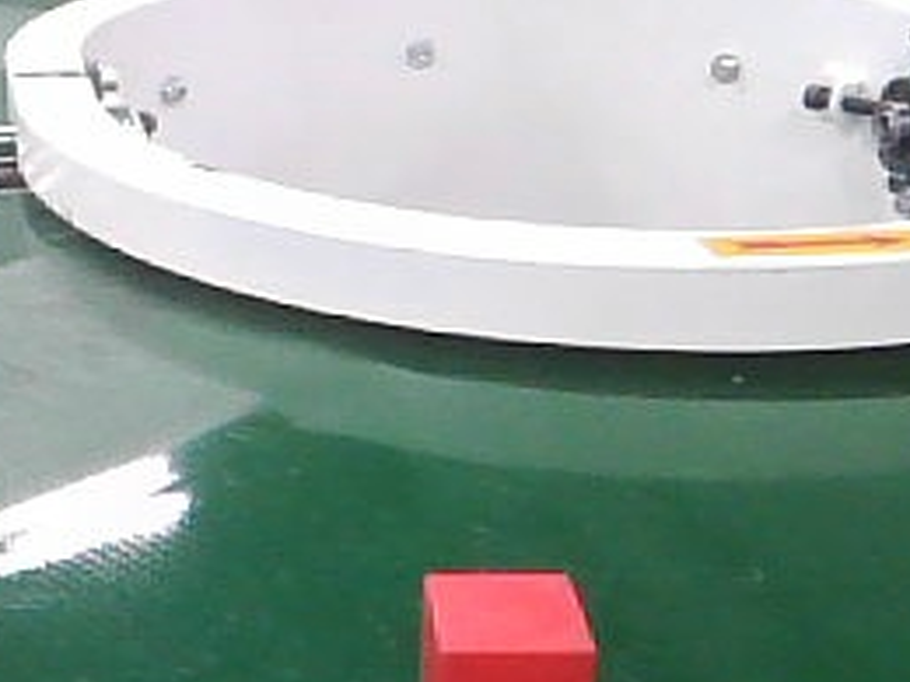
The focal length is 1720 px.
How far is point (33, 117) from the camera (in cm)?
78.8
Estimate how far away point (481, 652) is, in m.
0.39
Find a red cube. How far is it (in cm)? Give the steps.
Pixel: (509, 669)
Opposite edges: (421, 675), (596, 675)
Size in the image = 596 - 421 = 175 px
Physical size ≈ 3.9 cm
Distance = focal length × physical size / size in the image = 1720 × 3.9 / 175 = 38.3 cm
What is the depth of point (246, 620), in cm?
46.5
